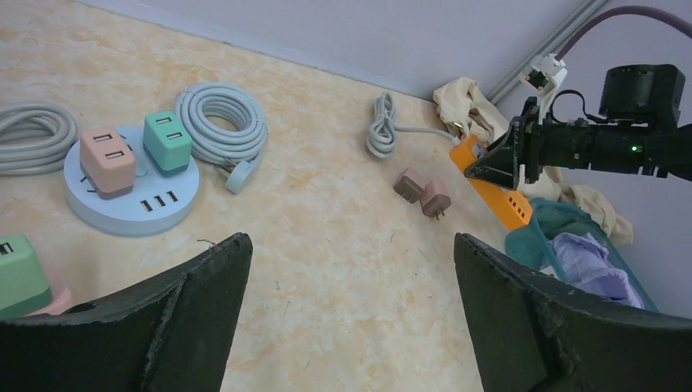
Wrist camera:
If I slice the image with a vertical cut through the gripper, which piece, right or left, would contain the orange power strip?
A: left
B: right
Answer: B
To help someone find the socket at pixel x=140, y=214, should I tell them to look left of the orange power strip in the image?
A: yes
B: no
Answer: A
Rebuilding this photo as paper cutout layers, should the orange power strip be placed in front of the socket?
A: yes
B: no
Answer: B
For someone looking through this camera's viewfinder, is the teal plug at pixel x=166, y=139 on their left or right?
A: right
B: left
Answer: B
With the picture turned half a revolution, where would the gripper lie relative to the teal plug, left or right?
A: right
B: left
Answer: B
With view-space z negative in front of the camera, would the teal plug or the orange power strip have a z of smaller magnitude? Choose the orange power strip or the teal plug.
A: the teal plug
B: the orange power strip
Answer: A
